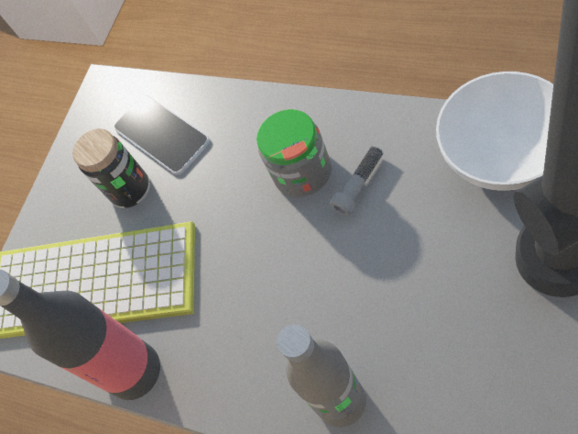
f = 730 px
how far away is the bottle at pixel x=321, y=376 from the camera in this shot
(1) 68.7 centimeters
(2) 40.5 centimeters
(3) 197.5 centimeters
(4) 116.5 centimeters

(1)

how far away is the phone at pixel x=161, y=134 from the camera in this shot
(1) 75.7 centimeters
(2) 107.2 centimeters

(2)

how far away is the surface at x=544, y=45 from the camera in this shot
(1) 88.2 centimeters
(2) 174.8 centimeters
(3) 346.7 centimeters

(2)

